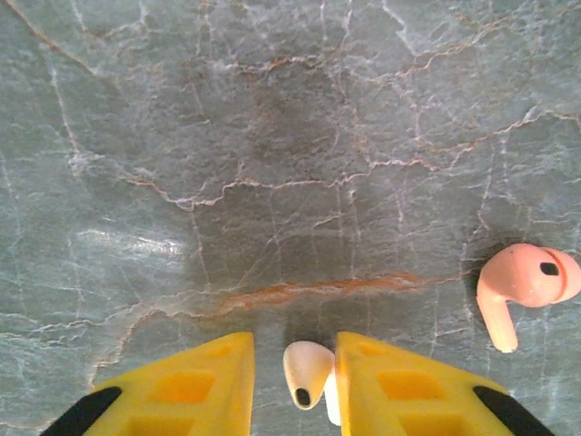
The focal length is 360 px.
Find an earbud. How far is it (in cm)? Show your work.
Pixel: (527, 274)
Edges: (485, 320), (561, 252)
Size in pixels = √((561 − 485)² + (320 − 252)²) = 102 px
True size ≈ 2.5 cm
Distance from the camera = focal length × true size / size in pixels = 360 × 2.5 / 102 = 8.8 cm
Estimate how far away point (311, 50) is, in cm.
7.4
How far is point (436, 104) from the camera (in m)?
0.079
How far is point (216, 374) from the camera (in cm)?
6.9
